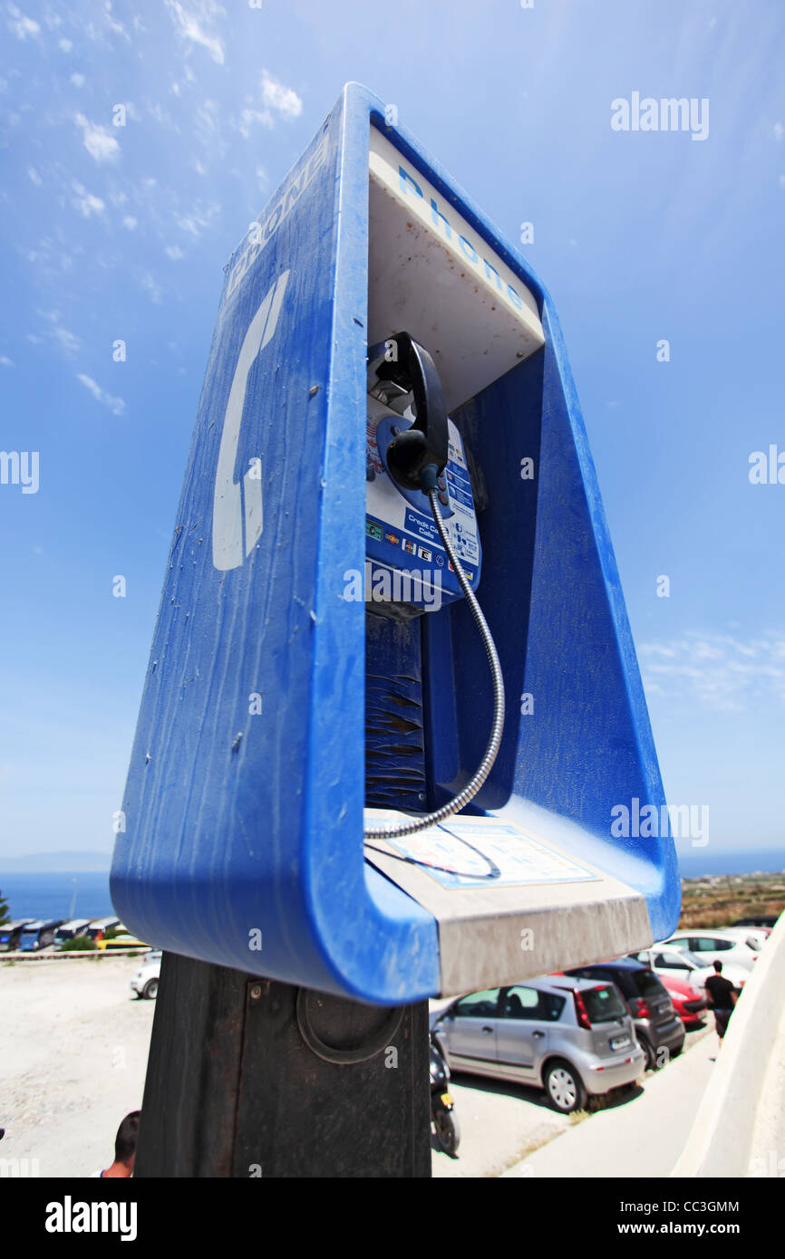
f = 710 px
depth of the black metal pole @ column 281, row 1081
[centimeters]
69.7 centimeters.

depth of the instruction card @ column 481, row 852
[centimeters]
72.7 centimeters.

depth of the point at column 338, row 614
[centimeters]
55.8 centimeters.

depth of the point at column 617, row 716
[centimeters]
89.4 centimeters.

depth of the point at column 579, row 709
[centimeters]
94.7 centimeters.

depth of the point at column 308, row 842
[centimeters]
48.4 centimeters.

